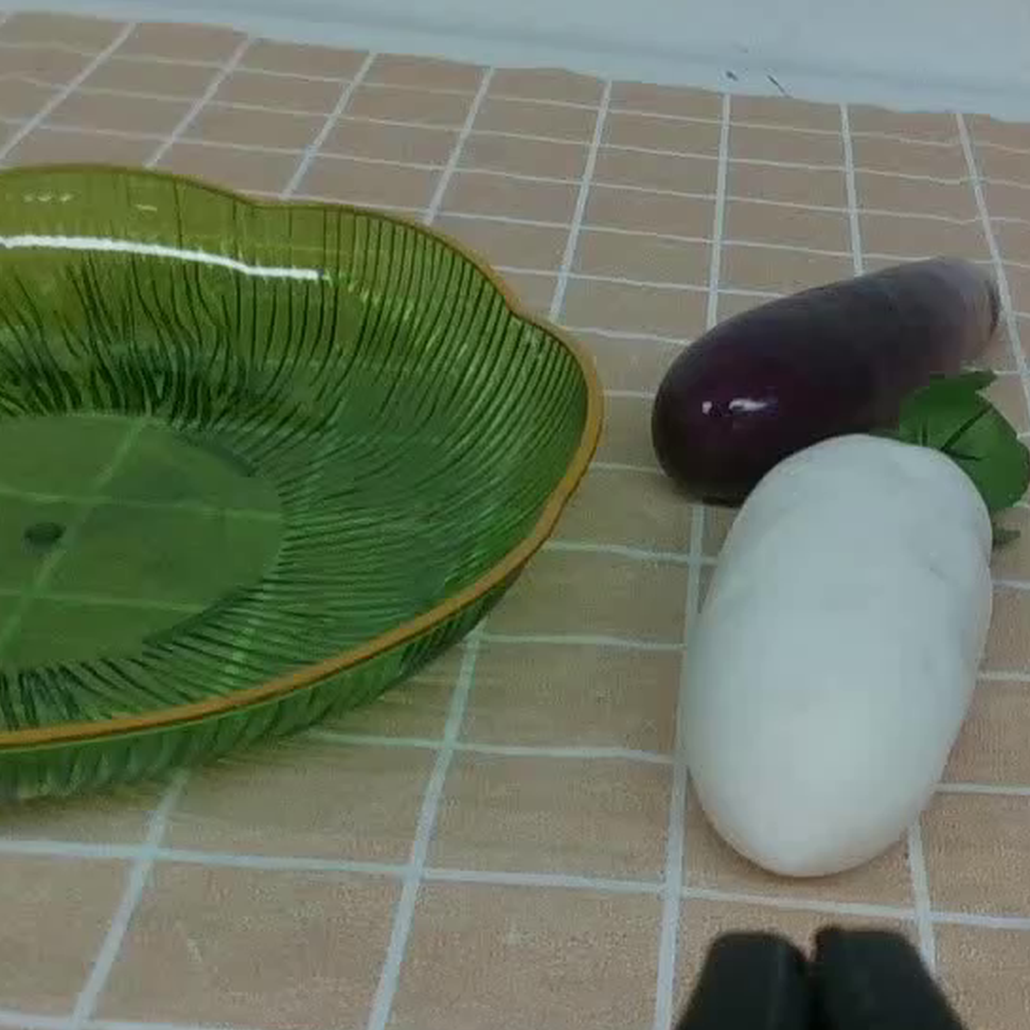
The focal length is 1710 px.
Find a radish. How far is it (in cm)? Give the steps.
Pixel: (839, 633)
Edges: (713, 577), (982, 650)
Size in the image = √((982 − 713)² + (650 − 577)²) = 279 px
Physical size ≈ 5.6 cm
Distance = focal length × physical size / size in the image = 1710 × 5.6 / 279 = 34.3 cm
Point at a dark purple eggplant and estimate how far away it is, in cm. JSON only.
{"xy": [798, 377], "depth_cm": 43.2}
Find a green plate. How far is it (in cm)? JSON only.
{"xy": [40, 466], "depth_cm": 42.2}
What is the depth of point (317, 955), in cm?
30.7
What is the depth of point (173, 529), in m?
0.41
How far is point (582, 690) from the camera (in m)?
0.38
